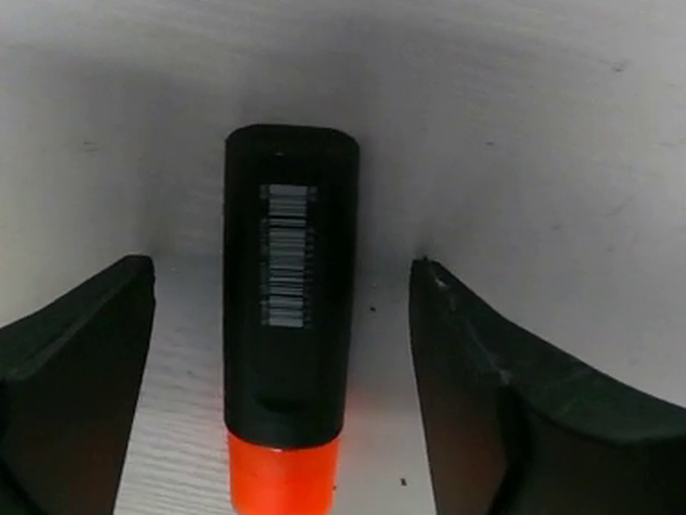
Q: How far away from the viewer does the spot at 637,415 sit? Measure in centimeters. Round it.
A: Looks like 7 centimeters.
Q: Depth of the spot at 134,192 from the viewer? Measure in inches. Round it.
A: Around 6 inches.
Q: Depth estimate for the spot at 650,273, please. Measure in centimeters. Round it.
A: Maybe 15 centimeters.
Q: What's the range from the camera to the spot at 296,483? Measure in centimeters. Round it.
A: Looks like 17 centimeters.
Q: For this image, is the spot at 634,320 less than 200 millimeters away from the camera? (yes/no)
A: Yes.
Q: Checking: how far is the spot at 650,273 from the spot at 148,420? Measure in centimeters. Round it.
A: My estimate is 12 centimeters.
